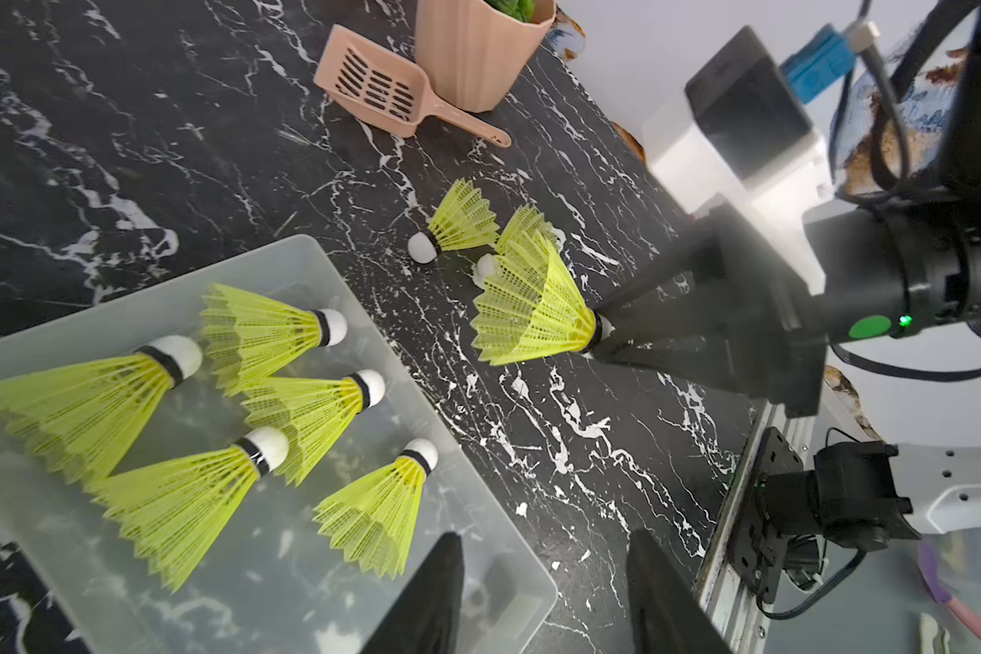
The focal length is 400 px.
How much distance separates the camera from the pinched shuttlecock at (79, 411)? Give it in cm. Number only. 18.7
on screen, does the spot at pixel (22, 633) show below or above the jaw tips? below
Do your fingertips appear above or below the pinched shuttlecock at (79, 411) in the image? below
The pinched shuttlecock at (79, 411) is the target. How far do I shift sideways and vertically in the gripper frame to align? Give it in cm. left by 22.3; down by 3.0
